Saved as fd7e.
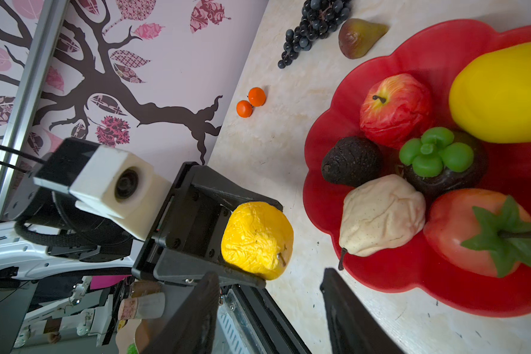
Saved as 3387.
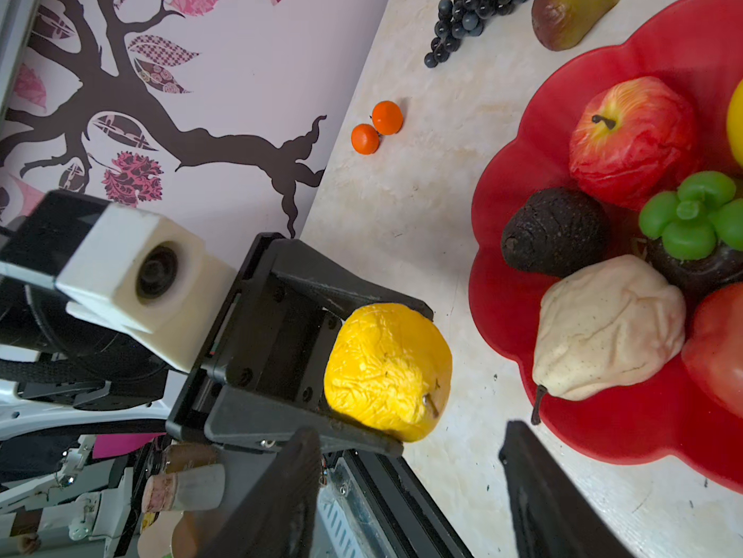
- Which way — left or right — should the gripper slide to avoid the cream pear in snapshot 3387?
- left
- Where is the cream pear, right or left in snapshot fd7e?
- right
